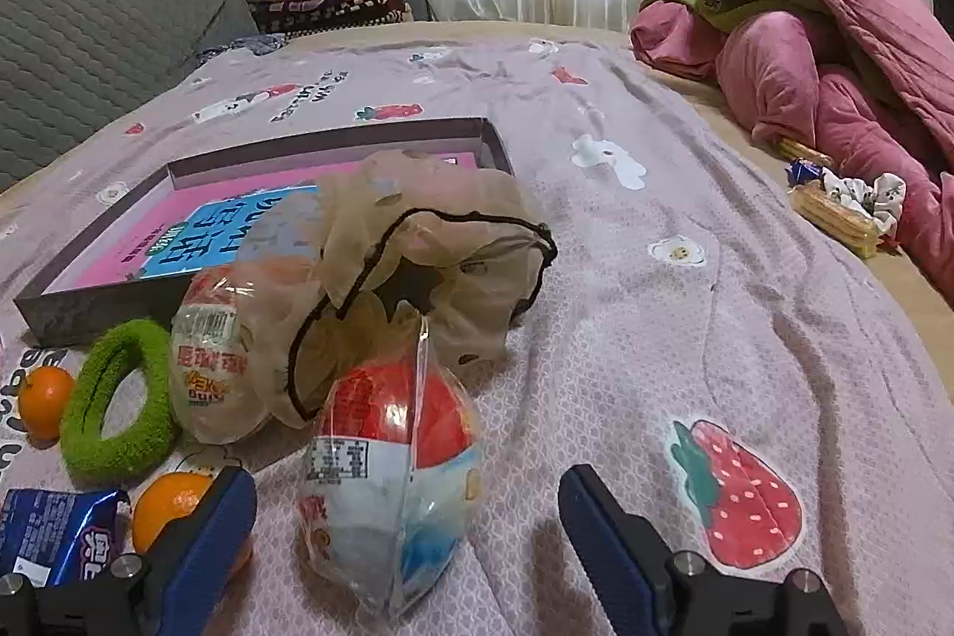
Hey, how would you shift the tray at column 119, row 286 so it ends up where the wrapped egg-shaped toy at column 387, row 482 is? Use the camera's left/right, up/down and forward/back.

Right: 13.9 centimetres, down: 6.1 centimetres, back: 9.0 centimetres.

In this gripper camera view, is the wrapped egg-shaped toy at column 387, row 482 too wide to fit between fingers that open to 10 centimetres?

Nope.

